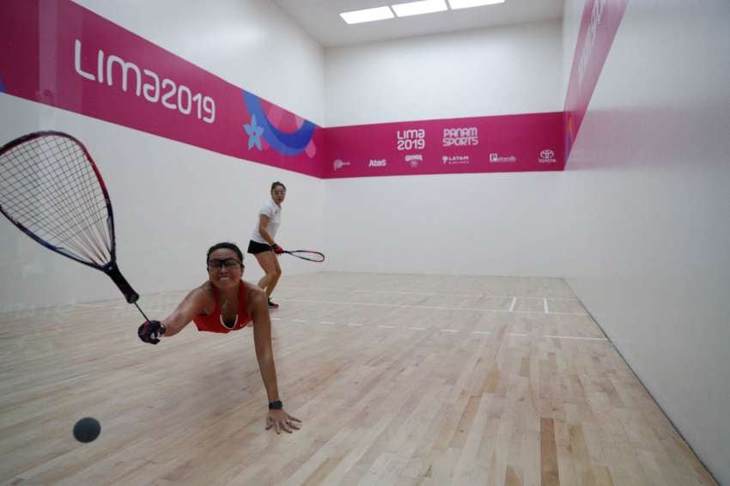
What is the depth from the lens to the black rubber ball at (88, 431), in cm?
128.1
